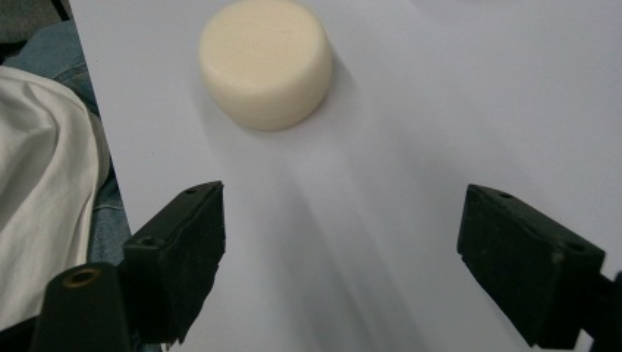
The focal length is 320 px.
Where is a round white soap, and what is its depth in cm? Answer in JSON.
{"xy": [264, 47], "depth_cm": 14.9}
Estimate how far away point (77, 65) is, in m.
0.34
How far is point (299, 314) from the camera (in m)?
0.14
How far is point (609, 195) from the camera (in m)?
0.15
